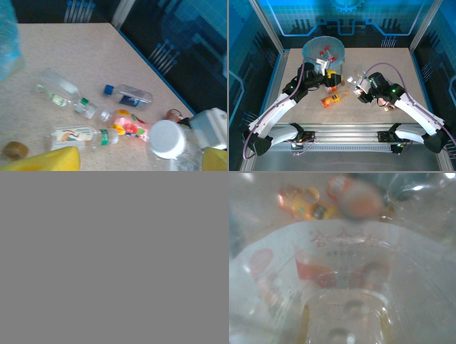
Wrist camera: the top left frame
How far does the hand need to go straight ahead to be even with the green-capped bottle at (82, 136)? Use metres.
around 0.216 metres
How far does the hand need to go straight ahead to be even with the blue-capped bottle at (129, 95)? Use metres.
around 0.407 metres
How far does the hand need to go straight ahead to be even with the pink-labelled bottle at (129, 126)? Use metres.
around 0.296 metres
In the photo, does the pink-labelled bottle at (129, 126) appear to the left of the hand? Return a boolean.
true
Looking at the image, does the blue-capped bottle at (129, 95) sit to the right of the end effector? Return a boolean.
false
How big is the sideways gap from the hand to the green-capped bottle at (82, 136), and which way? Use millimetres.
left: 127 millimetres
